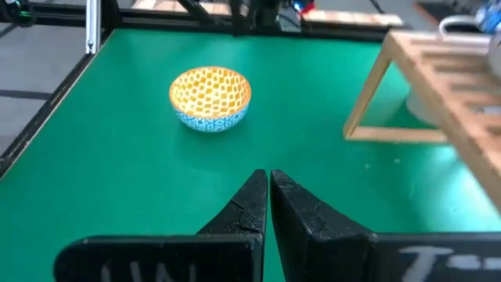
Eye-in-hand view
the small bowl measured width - 114 mm.
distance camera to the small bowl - 428 mm.
